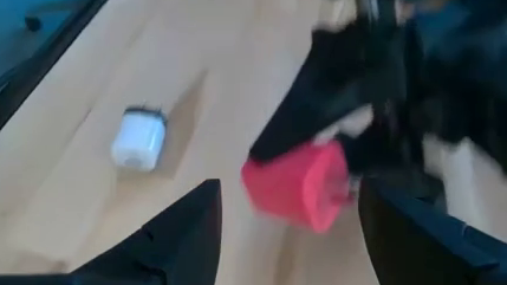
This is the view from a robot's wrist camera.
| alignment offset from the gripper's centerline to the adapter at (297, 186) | 0.4 centimetres right, 2.5 centimetres down |
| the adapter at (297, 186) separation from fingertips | 5.5 centimetres |
